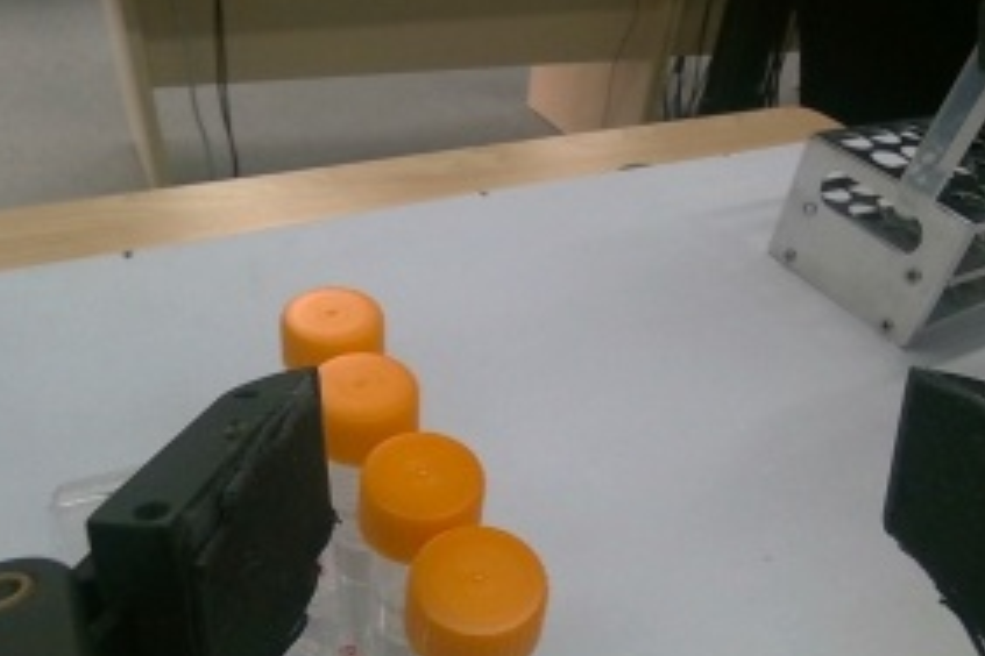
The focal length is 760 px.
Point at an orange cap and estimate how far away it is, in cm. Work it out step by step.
Position in the image: (476, 574)
Edge pixels: (406, 603), (543, 603)
Span in pixels = 543 - 406 = 137 px
Real span ≈ 1.9 cm
Distance from the camera = focal length × real span / span in pixels = 760 × 1.9 / 137 = 10.5 cm
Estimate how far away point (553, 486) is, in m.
0.289
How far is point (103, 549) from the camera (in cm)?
6.3
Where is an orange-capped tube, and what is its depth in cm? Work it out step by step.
Position in the image: (333, 322)
Edge pixels: (282, 334), (381, 314)
Span in pixels = √((381 - 282)² + (334 - 314)²) = 101 px
Real span ≈ 2.0 cm
Distance from the camera = focal length × real span / span in pixels = 760 × 2.0 / 101 = 15.0 cm
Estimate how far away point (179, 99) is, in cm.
145.5
